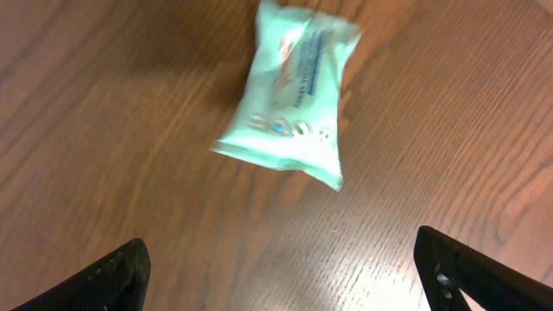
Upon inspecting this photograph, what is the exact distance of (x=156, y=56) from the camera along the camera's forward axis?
224 mm

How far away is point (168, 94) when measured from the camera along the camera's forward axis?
0.226 meters

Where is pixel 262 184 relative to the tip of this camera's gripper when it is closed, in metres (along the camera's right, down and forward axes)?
(-0.010, -0.010, 0.140)

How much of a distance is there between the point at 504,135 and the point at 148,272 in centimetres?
29.3

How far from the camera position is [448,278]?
79 millimetres

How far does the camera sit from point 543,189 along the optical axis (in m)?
0.250

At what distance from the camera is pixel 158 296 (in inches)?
9.35

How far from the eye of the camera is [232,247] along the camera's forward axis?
0.238m

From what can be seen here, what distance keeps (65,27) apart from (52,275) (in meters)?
0.202

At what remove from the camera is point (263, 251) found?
0.785 feet

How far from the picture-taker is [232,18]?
0.225 metres

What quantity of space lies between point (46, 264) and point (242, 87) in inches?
8.62

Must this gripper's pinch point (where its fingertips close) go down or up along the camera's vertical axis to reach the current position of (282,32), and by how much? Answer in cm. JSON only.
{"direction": "up", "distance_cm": 12.3}

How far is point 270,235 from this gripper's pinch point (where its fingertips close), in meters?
0.148

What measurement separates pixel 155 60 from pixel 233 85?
2.58 inches

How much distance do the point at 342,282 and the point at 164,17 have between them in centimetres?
26.7

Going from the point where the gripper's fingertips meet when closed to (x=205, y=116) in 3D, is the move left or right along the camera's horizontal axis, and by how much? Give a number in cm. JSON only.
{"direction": "left", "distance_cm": 5.6}

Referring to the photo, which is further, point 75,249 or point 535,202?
point 535,202

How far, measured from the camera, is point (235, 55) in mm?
227

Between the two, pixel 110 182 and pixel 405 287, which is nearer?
pixel 110 182

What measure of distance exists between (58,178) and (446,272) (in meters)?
0.269

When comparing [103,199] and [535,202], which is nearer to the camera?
[103,199]

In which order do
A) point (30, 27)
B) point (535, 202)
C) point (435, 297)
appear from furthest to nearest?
point (535, 202), point (30, 27), point (435, 297)

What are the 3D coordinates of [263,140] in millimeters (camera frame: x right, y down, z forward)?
(-7, -8, 170)

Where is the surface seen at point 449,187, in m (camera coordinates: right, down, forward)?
(0.155, 0.030, 0.245)

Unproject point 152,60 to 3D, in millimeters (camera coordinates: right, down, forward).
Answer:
(-97, -76, 224)

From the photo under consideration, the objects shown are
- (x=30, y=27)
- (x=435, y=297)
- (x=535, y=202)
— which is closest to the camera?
(x=435, y=297)
